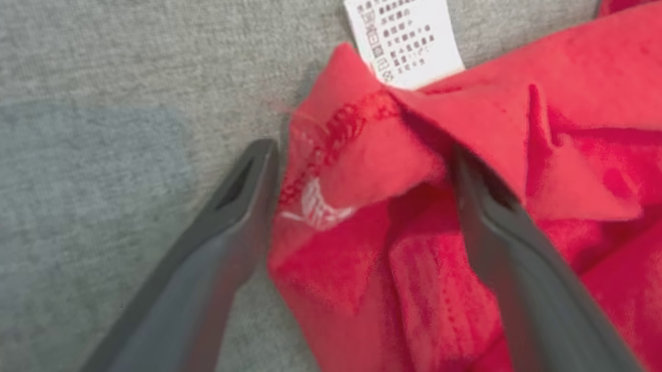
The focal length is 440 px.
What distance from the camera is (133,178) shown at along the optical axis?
0.273 feet

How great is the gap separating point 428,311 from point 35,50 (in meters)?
0.093

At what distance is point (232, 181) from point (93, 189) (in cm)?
2.4

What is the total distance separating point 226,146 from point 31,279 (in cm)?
4.1

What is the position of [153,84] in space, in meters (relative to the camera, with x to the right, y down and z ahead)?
(-0.033, -0.019, 0.081)

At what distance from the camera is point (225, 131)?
8.7 centimetres

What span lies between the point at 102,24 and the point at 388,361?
0.299 ft

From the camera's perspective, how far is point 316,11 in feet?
0.294

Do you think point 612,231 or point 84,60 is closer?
point 84,60

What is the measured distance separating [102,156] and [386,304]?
0.065m

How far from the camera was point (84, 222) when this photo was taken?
0.082m

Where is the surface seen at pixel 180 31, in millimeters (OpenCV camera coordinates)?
(-29, -29, 81)

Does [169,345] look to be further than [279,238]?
No

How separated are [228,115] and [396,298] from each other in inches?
2.14

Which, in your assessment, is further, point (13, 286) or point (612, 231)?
point (612, 231)

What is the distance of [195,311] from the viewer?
7.0 cm

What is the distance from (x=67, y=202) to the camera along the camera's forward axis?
80 millimetres

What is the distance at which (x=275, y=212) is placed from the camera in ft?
0.302

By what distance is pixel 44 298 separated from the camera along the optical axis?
82 millimetres

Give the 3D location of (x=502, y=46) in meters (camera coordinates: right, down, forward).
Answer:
(0.044, -0.036, 0.108)

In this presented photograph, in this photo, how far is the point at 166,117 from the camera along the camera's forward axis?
83 mm
